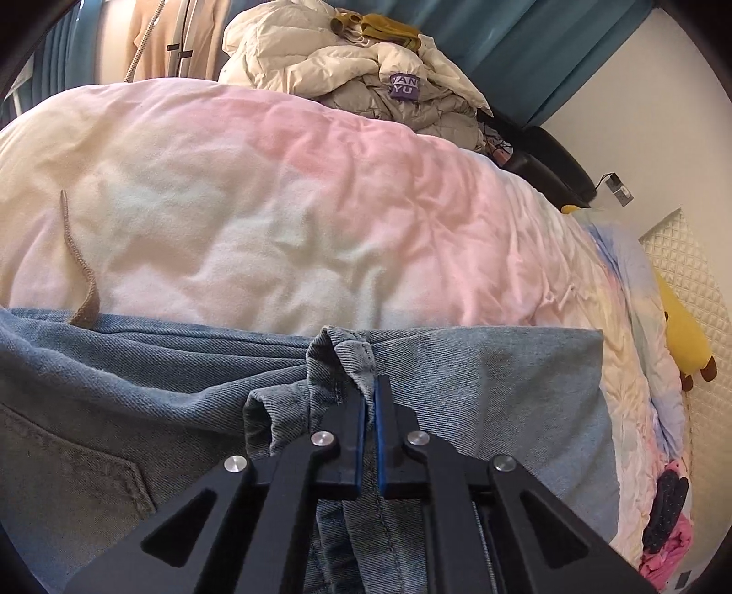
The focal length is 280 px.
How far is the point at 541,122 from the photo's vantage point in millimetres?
1199

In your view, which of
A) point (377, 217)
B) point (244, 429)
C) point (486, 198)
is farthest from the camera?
point (486, 198)

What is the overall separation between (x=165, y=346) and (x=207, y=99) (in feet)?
0.718

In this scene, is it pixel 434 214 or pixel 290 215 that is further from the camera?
pixel 434 214

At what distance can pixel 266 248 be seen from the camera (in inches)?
6.14

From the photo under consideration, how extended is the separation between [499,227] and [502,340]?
19.3cm

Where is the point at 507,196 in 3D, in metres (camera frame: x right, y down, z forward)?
(0.199, -0.161, 0.333)

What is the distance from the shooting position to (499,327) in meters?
0.160

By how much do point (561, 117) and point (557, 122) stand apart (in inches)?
1.82

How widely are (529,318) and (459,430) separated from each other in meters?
0.192

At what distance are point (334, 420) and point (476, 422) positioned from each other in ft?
0.247

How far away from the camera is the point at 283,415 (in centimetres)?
9.4

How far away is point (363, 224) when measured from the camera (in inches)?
7.75

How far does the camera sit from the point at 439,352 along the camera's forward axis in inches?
5.51

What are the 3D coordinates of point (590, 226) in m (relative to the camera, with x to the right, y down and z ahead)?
(0.766, -0.290, 0.691)

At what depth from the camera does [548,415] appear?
0.522 feet

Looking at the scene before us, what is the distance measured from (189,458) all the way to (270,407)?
0.049 meters

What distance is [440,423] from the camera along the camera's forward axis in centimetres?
12.0

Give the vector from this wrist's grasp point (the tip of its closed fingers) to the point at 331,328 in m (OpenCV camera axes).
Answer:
(-0.014, -0.027, -0.010)

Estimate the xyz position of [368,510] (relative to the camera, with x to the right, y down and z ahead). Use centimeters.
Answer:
(0.1, 8.3, 9.6)

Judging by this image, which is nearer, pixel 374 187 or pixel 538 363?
pixel 538 363

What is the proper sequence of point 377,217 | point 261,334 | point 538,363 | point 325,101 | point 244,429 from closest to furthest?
1. point 244,429
2. point 261,334
3. point 538,363
4. point 377,217
5. point 325,101

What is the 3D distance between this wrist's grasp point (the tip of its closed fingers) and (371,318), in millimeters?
55

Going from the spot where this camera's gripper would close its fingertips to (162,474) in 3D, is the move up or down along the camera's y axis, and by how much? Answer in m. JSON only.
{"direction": "down", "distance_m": 0.035}

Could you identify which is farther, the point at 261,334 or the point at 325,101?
the point at 325,101

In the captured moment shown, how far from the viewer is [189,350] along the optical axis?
0.337 ft

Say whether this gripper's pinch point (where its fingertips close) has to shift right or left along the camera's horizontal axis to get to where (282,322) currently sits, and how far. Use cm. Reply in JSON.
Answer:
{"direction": "left", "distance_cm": 4.5}
